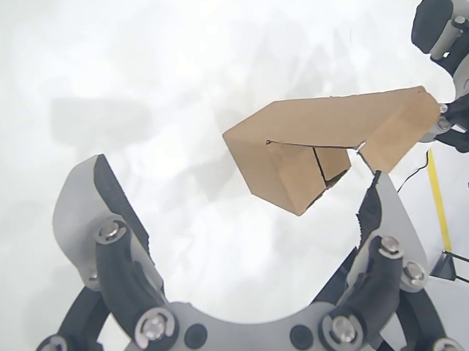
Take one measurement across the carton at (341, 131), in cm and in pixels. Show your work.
Real size ≈ 17.3 cm
Opposite edges: (244, 179), (425, 90)
Size in the image = √((425 − 244)² + (179 − 90)²) = 202 px
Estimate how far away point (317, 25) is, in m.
0.304
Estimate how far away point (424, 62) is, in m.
0.454
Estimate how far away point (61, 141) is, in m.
0.186
